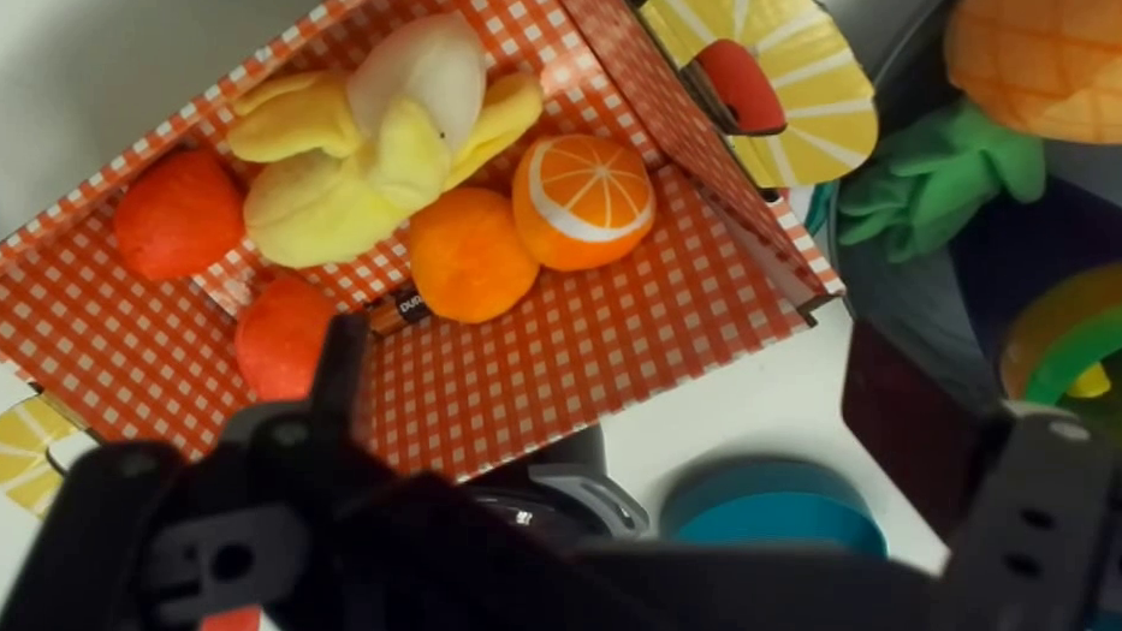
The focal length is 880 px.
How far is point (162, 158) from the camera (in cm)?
36.6
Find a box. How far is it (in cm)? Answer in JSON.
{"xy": [480, 392], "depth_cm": 36.4}
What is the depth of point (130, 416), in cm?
36.5
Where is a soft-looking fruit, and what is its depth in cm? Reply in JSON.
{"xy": [581, 176], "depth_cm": 33.6}
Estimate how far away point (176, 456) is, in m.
0.111
